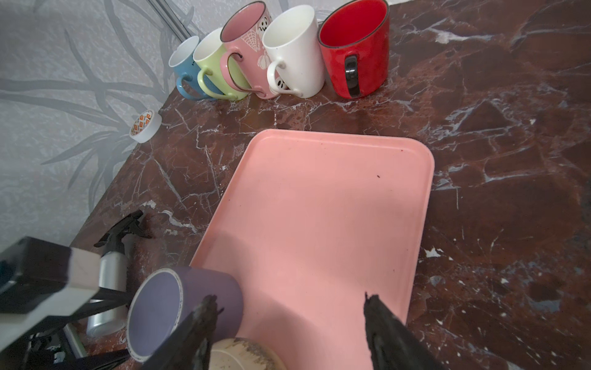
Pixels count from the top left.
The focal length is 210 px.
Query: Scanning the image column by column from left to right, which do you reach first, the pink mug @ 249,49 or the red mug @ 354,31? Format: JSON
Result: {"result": "the pink mug"}
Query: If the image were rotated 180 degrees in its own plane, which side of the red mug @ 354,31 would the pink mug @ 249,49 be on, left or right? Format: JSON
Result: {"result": "right"}
